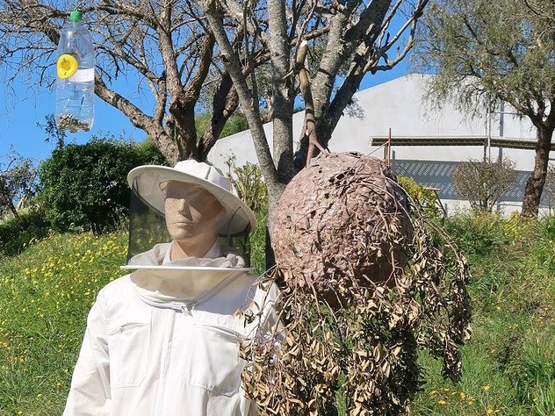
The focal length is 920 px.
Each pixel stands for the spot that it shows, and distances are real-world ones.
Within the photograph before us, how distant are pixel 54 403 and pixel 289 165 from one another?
11.5 ft

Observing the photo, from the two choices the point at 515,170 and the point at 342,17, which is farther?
the point at 515,170

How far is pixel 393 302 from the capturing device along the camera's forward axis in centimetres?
281

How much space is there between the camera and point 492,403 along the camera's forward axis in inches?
269

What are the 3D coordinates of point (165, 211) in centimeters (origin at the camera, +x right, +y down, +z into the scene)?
(-42, 1, 345)

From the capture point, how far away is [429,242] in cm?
290

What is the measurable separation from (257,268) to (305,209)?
226 inches

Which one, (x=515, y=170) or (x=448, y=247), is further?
(x=515, y=170)

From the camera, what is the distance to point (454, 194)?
88.8 feet

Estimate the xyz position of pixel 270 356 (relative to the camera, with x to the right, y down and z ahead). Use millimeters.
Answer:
(-24, 464, 2875)

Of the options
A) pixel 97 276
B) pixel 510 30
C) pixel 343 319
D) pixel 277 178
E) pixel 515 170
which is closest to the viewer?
pixel 343 319

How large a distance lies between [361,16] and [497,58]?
15697mm

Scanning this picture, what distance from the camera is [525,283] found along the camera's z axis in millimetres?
10038

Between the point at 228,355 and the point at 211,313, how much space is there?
0.16m

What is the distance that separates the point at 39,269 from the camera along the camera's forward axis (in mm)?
12472

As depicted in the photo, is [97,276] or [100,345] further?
[97,276]

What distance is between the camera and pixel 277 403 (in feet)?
9.28

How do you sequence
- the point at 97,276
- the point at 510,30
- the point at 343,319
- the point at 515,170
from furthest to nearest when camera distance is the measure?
the point at 515,170 → the point at 510,30 → the point at 97,276 → the point at 343,319

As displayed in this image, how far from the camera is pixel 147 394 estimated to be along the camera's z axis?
3263 millimetres

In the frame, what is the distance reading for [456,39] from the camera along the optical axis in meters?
20.3

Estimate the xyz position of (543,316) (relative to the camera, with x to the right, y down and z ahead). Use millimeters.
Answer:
(2609, 1067, 9240)

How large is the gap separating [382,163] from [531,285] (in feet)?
24.1

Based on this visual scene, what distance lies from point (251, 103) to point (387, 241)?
207cm
